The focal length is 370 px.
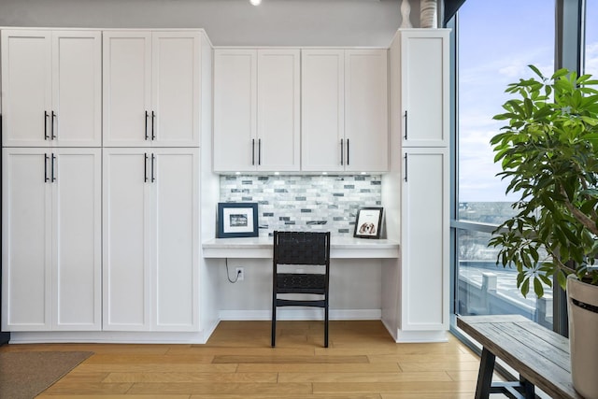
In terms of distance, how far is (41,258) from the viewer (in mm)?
2793

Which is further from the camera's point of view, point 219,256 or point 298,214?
point 298,214

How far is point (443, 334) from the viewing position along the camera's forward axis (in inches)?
114

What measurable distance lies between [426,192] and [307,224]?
1110 mm

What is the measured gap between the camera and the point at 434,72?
9.22 feet

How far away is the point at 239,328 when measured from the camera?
319cm

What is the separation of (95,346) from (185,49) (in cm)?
233

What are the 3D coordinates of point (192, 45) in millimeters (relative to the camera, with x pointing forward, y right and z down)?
(2795, -797, -1158)

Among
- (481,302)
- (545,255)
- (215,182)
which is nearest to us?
(545,255)

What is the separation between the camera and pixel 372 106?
3.11m

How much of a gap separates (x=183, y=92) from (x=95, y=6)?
58.1 inches

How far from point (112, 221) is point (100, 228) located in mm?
104

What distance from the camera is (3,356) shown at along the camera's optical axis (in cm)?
261

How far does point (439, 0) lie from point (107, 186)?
3.14m

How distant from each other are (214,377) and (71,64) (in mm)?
2473

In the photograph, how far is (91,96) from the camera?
280 centimetres

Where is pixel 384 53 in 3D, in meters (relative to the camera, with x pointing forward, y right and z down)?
(3.11, 0.71, -1.22)

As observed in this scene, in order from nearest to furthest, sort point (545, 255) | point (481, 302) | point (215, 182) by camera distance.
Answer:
1. point (545, 255)
2. point (481, 302)
3. point (215, 182)

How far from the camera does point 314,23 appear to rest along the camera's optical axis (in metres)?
3.39

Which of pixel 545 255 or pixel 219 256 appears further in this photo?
pixel 219 256

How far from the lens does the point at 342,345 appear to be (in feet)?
9.24

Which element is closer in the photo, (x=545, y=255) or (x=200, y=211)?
(x=545, y=255)

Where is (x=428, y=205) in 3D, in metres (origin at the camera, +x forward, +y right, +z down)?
(2.80, 0.97, 0.04)
